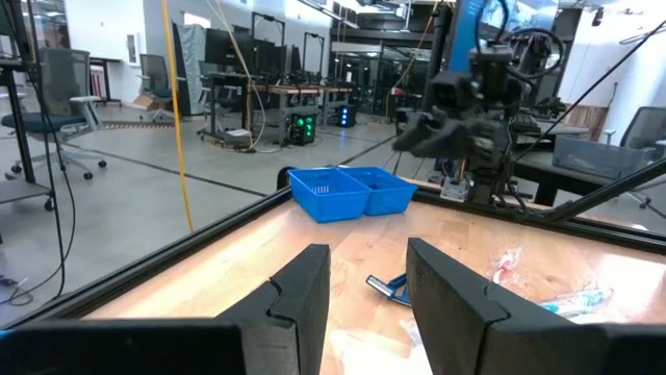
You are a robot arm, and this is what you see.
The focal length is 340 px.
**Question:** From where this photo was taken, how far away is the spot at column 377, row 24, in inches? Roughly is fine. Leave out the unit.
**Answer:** 188

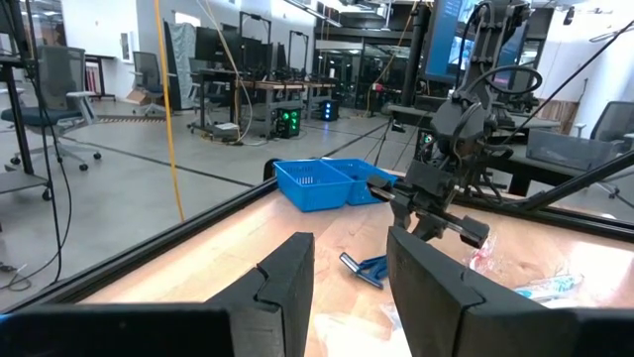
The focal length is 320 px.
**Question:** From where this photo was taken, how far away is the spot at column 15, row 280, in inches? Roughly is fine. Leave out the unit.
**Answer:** 60

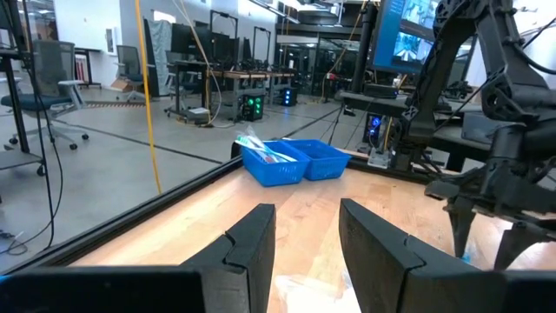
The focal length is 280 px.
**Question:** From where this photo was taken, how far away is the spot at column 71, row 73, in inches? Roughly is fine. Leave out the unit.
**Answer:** 114

